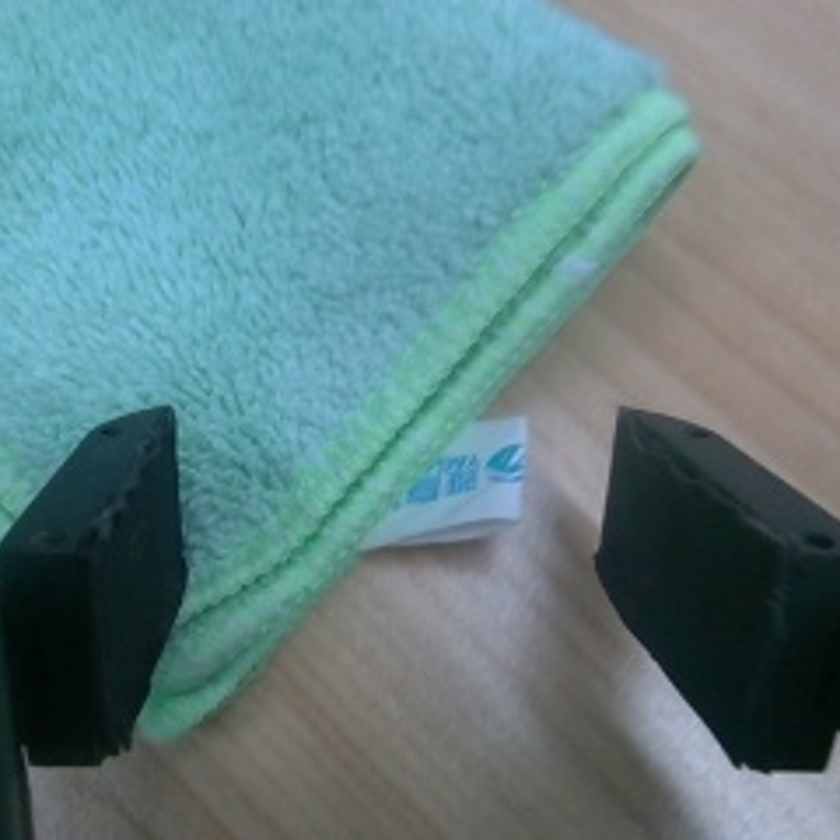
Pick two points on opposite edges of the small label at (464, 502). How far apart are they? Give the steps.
Actual size ≈ 1.3 cm
Endpoints: (431, 471), (495, 530)
Apparent size = √((495 - 431)² + (530 - 471)²) = 87 px
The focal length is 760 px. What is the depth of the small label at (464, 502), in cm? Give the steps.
Distance from the camera = focal length · actual size / apparent size = 760 · 1.3 / 87 = 11.4 cm
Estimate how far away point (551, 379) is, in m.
0.127
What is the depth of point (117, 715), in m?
0.069
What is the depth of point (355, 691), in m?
0.109
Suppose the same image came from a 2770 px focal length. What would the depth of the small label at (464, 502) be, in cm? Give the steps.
Distance from the camera = focal length · actual size / apparent size = 2770 · 1.3 / 87 = 41.4 cm
